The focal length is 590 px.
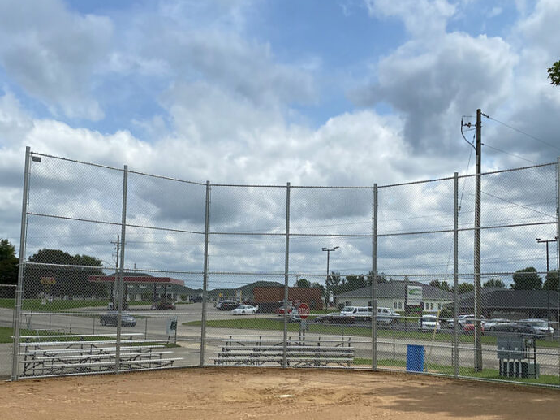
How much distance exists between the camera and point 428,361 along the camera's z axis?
1471 cm

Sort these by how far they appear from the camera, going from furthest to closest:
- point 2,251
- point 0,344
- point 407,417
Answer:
1. point 2,251
2. point 0,344
3. point 407,417

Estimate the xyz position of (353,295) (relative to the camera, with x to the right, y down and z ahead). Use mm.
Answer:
(1918, 2228, 15103)

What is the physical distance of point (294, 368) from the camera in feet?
48.4

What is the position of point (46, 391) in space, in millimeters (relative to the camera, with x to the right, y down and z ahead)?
(-4344, 3381, 10869)

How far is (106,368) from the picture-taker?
13.4 meters

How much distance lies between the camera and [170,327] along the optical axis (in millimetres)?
14894

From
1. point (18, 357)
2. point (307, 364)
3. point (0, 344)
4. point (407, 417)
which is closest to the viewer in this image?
point (407, 417)

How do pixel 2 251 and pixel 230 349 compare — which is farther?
pixel 2 251

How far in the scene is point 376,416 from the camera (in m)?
8.77

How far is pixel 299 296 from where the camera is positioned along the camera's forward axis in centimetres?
1511

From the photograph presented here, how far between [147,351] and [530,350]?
9.14 metres

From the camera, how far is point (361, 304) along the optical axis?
49.5 feet

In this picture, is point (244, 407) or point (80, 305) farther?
point (80, 305)

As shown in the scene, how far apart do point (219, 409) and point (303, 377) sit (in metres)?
4.39

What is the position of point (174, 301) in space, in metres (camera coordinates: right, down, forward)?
(-2.64, 2.30, 14.62)

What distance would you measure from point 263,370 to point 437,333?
14.4ft

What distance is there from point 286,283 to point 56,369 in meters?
5.71

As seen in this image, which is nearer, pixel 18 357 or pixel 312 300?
pixel 18 357

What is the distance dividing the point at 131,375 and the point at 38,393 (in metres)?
2.84

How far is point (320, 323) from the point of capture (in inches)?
614

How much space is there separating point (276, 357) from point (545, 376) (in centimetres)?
678

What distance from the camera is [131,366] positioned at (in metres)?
13.8
